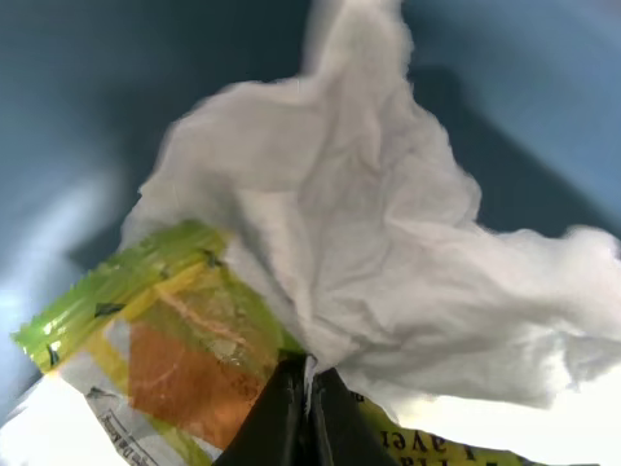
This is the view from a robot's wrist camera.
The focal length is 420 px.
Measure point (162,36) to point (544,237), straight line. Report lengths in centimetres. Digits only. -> 11.2
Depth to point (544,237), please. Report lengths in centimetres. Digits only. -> 11.5
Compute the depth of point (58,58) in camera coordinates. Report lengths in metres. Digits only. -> 0.101
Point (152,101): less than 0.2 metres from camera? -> Yes
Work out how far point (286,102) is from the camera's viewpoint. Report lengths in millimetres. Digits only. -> 105
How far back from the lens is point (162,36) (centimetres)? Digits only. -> 10.3
